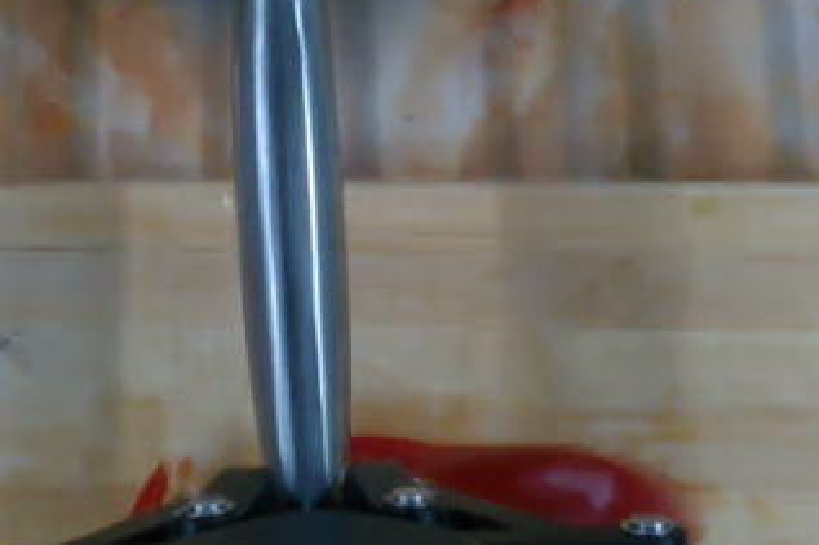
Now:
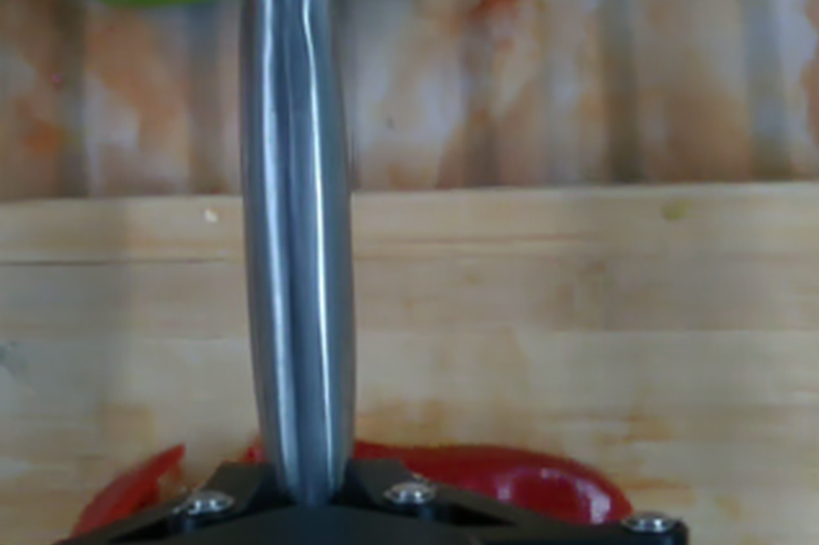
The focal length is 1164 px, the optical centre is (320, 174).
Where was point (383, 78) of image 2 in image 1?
[404, 71]
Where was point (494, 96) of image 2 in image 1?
[515, 93]
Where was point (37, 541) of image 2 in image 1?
[36, 544]
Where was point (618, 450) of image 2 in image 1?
[648, 451]
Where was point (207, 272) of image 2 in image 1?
[224, 259]
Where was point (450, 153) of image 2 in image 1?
[471, 148]
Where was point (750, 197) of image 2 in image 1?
[777, 196]
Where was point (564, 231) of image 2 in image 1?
[591, 225]
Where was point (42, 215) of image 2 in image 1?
[51, 197]
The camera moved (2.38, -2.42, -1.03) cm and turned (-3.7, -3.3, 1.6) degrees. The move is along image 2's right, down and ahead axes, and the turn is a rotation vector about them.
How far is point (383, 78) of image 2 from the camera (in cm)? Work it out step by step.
Same point in image 1: (404, 71)
Lens distortion: small
With the camera's turn undone = (404, 71) rotated by (3.7, 3.3, -1.6) degrees = (469, -9)
Parallax in y = -9 - 78 = -87 px
Pixels from centre = -9 - 174 = -183 px
Depth = (focal length × move down - pixels from centre × move ahead) / parallax = (1164 × (-2.42) - (-183) × (-1.03)) / (-87) = (-2816.88 - 188.49) / (-87) = -3005.37 / (-87) = 34.5 cm
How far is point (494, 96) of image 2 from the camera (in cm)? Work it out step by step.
Same point in image 1: (515, 93)
Lens distortion: small
With the camera's turn undone = (515, 93) rotated by (3.7, 3.3, -1.6) degrees = (583, 9)
Parallax in x = 583 - 494 = 89 px
Pixels from centre = 583 - 320 = 263 px
Depth = (focal length × move right - pixels from centre × move ahead) / parallax = (1164 × 2.38 - 263 × (-1.03)) / 89 = (2770.32 - (-270.89)) / 89 = 3041.21 / 89 = 34.2 cm
